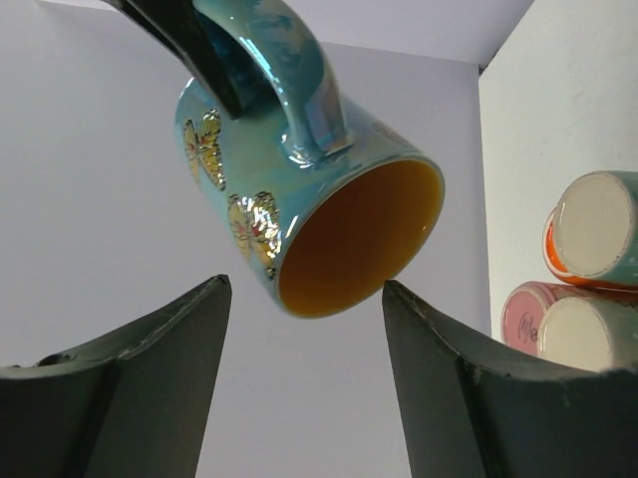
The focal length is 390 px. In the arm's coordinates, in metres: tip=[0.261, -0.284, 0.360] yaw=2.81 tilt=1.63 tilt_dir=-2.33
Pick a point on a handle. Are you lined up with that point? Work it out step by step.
Handle: at (275, 37)
Going straight down, the gripper lands at: (303, 288)
Error right in the image ≈ 0.083 m (measured parallel to the ground, though from here the point appears left of the landing spot)
Error up in the image ≈ 0.003 m
Image right, in the arm's axes = (cos(yaw), sin(yaw)) = (cos(2.81), sin(2.81)) = (-0.946, 0.326)
Image up, in the arm's axes = (-sin(yaw), cos(yaw)) = (-0.326, -0.946)
Move = error right · image right + error up · image up = 0.083 · (-0.946, 0.326) + 0.003 · (-0.326, -0.946) = (-0.079, 0.024) m
New position = tip + move = (0.261, -0.284) + (-0.079, 0.024) = (0.182, -0.260) m
Distance to move = √((-0.079)² + 0.024²) = 0.083 m
Lined up (within 0.02 m)? 0.083 ≥ 0.02, so no
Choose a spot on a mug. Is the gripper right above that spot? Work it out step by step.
Mug: at (349, 231)
Going straight down, the gripper lands at: (303, 288)
Error right in the image ≈ 0.003 m
Error up in the image ≈ 0.052 m
Image right, in the arm's axes = (cos(yaw), sin(yaw)) = (cos(2.81), sin(2.81)) = (-0.946, 0.326)
Image up, in the arm's axes = (-sin(yaw), cos(yaw)) = (-0.326, -0.946)
Move = error right · image right + error up · image up = 0.003 · (-0.946, 0.326) + 0.052 · (-0.326, -0.946) = (-0.020, -0.048) m
New position = tip + move = (0.261, -0.284) + (-0.020, -0.048) = (0.241, -0.332) m
Distance to move = √((-0.020)² + (-0.048)²) = 0.052 m
Lined up (within 0.02 m)? 0.052 ≥ 0.02, so no
